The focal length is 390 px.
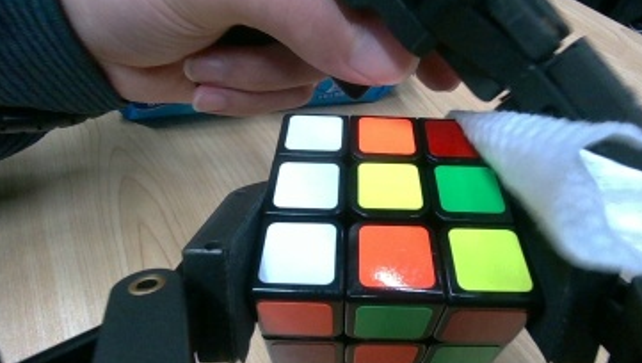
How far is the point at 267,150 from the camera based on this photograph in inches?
10.27

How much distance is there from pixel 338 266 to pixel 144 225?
180mm

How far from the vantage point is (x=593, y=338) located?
67 millimetres

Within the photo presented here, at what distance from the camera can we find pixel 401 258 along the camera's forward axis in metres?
0.076

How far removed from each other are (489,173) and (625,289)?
0.115 ft

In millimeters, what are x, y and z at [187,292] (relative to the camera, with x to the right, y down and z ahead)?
(-24, 20, 69)

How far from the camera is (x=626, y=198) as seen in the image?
8.1 cm

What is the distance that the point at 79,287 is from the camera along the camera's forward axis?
199 mm

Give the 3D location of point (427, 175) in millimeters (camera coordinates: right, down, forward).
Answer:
(25, -1, 89)

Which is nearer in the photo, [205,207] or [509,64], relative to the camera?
[509,64]

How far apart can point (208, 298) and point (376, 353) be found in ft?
0.137

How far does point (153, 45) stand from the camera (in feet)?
0.395

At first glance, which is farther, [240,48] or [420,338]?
[240,48]

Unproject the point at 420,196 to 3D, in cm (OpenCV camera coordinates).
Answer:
(2.2, 0.3, 8.5)

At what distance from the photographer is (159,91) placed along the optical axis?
0.147 metres

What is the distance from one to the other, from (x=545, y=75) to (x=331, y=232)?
2.31 inches

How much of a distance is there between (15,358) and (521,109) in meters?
0.225

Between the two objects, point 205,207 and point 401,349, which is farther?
point 205,207

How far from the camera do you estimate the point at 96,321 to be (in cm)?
18.7

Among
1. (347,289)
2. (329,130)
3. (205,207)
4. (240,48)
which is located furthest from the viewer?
(205,207)

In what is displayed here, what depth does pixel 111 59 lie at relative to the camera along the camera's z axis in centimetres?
13.5

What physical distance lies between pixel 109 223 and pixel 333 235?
0.188 meters

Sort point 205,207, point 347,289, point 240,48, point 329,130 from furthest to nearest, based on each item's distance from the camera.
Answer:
point 205,207
point 240,48
point 329,130
point 347,289
